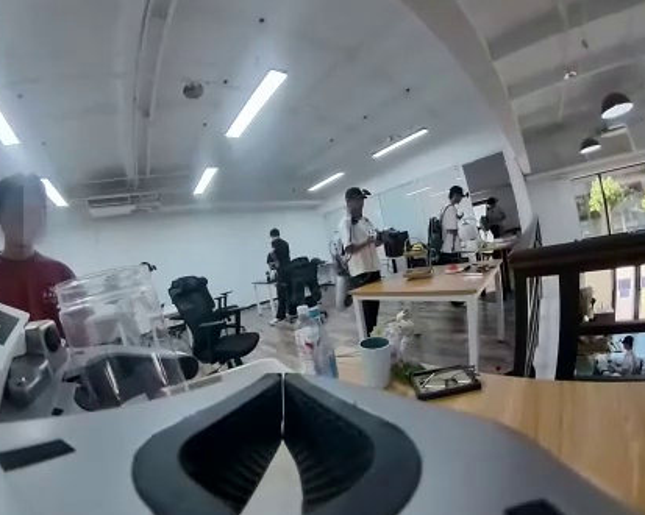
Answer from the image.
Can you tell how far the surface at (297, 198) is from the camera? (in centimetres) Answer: 581.7 centimetres
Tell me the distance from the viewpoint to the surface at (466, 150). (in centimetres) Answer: 420.1 centimetres
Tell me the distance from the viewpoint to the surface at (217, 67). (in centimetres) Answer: 220.0 centimetres
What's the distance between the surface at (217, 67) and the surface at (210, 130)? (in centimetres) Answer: 134.2 centimetres
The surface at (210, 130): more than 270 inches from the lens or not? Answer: no
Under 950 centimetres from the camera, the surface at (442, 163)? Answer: yes
